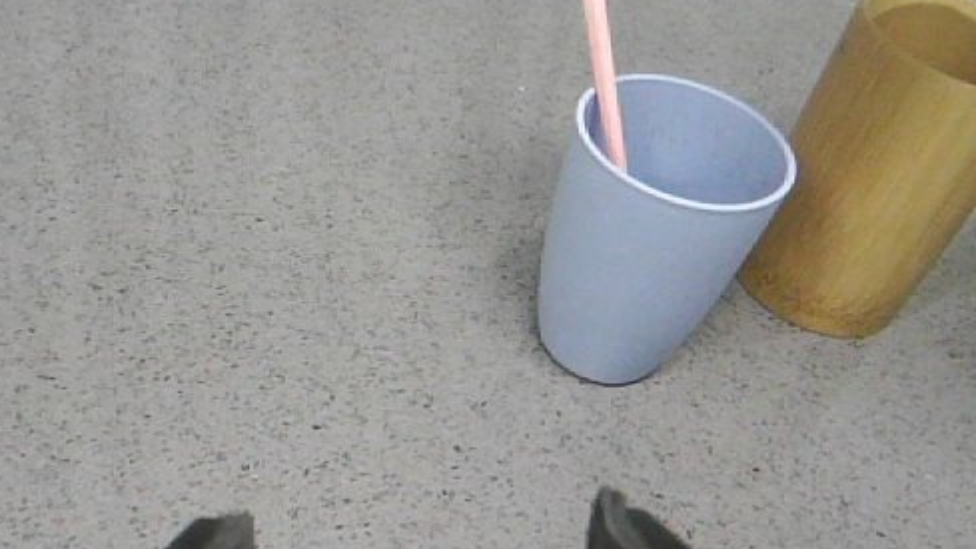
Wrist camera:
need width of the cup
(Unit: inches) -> 2.8 inches
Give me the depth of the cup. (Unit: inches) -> 12.9 inches
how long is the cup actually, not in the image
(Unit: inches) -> 4.6 inches
